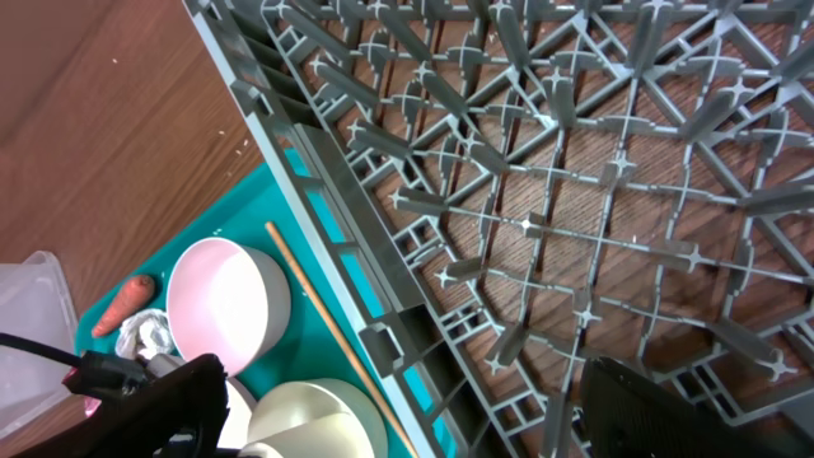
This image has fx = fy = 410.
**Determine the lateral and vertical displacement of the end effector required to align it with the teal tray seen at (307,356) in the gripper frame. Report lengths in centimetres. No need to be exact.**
Left by 9 cm; down by 19 cm

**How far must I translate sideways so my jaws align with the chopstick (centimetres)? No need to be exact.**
Left by 10 cm

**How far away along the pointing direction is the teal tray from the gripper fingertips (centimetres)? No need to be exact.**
Approximately 22 cm

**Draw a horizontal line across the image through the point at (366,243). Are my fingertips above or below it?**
Below

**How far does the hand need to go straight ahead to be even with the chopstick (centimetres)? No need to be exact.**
Approximately 25 cm

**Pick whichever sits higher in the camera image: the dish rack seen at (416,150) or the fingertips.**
The dish rack seen at (416,150)

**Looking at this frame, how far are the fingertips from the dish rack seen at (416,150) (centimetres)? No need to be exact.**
Approximately 24 cm

